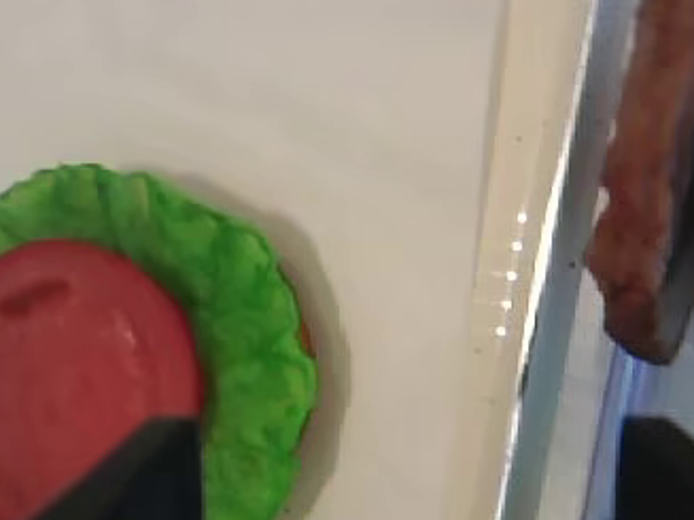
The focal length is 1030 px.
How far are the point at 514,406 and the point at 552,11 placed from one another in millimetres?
108

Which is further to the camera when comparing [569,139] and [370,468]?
[370,468]

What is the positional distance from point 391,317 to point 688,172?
4.69 inches

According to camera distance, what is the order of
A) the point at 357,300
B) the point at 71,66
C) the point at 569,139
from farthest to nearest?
the point at 71,66 > the point at 357,300 > the point at 569,139

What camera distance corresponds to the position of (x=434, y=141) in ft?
0.947

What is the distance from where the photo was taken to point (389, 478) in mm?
294

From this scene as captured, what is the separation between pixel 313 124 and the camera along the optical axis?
29.8 centimetres

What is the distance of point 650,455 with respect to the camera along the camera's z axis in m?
0.104

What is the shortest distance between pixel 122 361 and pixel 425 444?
8.6cm

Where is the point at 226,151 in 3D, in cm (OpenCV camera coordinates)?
(-3.5, -3.2, 30.6)

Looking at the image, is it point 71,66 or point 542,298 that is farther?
point 71,66

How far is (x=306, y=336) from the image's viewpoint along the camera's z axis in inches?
11.37

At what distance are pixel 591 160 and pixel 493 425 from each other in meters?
0.078

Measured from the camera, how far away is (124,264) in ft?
0.928

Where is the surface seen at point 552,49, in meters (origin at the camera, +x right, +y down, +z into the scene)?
(0.056, -0.057, 0.279)

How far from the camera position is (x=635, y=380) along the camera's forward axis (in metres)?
0.277

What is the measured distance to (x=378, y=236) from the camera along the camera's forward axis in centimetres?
29.4

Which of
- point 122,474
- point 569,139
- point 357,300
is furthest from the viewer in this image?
point 357,300

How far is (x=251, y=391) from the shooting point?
281 millimetres

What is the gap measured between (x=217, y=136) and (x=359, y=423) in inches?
3.67

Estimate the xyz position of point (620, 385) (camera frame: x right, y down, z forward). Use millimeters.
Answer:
(75, 34, 278)

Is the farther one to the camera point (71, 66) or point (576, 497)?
point (71, 66)
